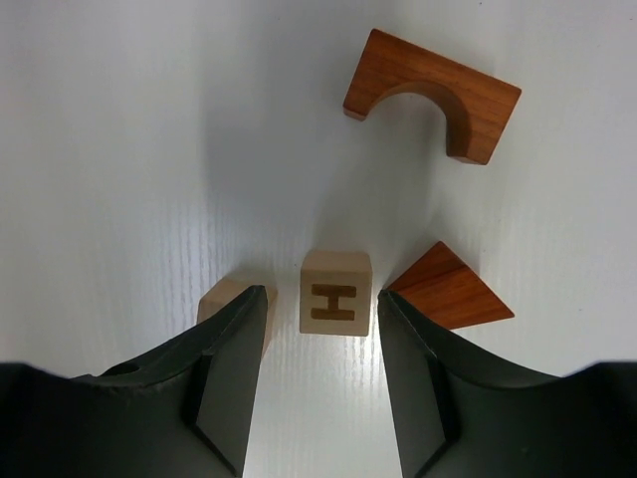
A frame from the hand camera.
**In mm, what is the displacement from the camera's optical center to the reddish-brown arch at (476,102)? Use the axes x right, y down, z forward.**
(55, -52, 142)

